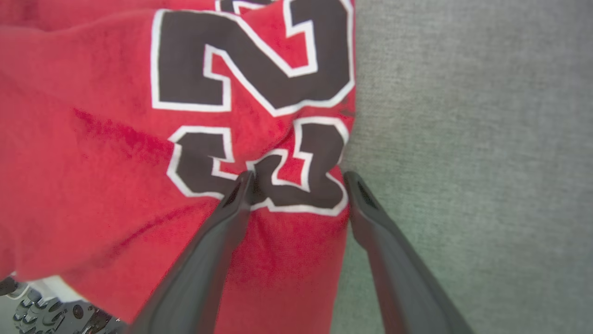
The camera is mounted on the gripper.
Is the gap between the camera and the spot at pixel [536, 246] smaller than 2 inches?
no
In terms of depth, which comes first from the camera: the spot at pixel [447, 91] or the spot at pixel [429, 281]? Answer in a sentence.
Between the spot at pixel [447, 91] and the spot at pixel [429, 281], the one more in the foreground is the spot at pixel [429, 281].
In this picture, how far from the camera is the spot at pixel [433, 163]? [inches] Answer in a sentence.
From the lens, the spot at pixel [433, 163] is about 3.7 inches away.
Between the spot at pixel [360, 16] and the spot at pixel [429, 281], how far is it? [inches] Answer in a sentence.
The Euclidean distance from the spot at pixel [429, 281] to the spot at pixel [360, 16] measures 4.0 inches.
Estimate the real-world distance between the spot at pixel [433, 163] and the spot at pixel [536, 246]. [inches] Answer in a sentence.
The actual distance between the spot at pixel [433, 163] and the spot at pixel [536, 246] is close to 2.2 inches.
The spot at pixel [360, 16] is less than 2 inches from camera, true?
no
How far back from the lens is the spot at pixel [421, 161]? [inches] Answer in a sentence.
The image puts the spot at pixel [421, 161] at a depth of 3.7 inches.
